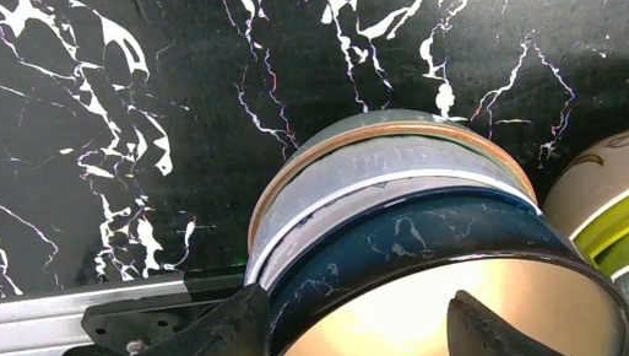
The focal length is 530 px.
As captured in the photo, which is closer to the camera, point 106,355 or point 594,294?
point 594,294

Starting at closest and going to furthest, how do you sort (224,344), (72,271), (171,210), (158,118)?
(224,344)
(158,118)
(171,210)
(72,271)

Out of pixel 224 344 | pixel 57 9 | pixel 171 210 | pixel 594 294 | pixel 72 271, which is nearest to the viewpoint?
pixel 224 344

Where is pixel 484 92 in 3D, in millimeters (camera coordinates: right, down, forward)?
(80, -40, 246)

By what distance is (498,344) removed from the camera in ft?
0.301

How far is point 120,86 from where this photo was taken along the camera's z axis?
24.4 cm

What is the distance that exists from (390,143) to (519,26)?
94mm

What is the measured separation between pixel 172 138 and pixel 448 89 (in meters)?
0.131

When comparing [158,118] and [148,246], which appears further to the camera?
[148,246]

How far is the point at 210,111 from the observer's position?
25.1 cm

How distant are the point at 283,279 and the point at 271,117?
0.379 ft

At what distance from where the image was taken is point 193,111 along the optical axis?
0.251 meters

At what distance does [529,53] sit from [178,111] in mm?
160

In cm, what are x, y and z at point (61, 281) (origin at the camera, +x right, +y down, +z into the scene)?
(-14.7, 6.2, 32.0)

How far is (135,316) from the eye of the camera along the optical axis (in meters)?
0.341

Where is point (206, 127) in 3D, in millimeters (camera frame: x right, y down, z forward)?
(-49, -23, 257)

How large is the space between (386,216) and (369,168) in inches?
0.99

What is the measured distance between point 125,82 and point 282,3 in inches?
3.06

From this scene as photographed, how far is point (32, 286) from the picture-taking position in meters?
0.322

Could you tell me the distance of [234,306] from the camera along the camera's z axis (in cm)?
12.3

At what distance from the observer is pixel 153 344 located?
13.52 inches

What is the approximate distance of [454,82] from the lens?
24.3cm
